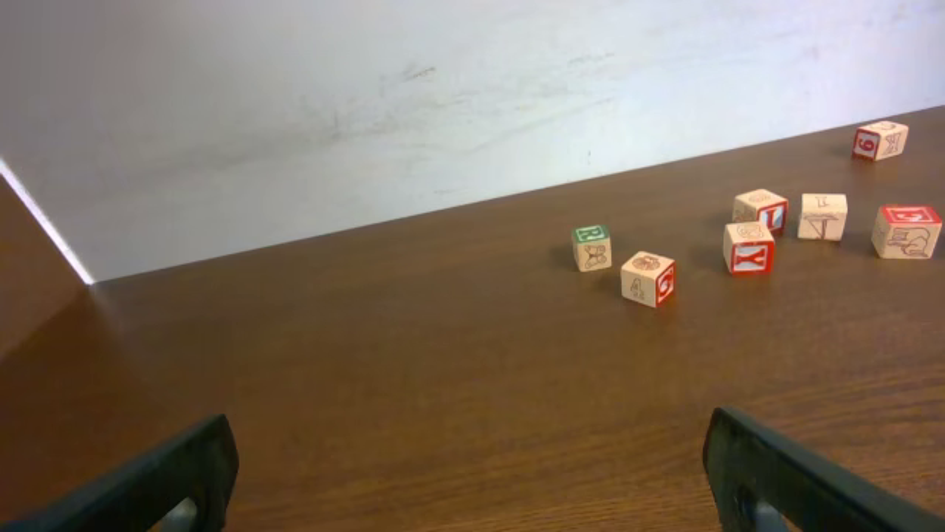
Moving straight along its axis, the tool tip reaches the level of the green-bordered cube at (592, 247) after thirty-two centimetres.
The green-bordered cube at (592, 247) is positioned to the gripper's right.
